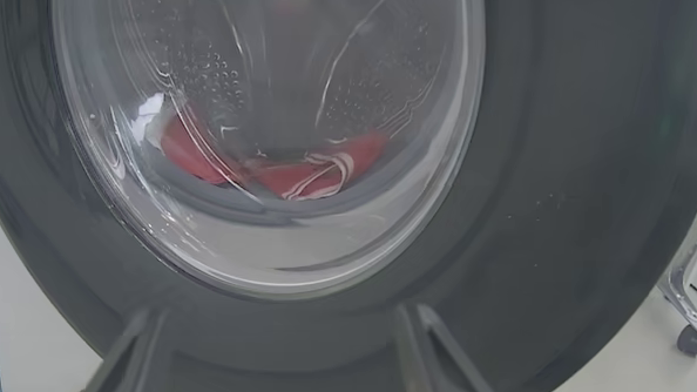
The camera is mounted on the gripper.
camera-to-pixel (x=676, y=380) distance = 42in
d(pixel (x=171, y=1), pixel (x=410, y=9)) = 7in
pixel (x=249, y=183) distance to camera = 20in
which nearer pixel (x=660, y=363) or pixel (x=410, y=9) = pixel (x=410, y=9)
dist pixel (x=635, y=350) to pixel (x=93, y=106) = 42in
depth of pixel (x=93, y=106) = 17in
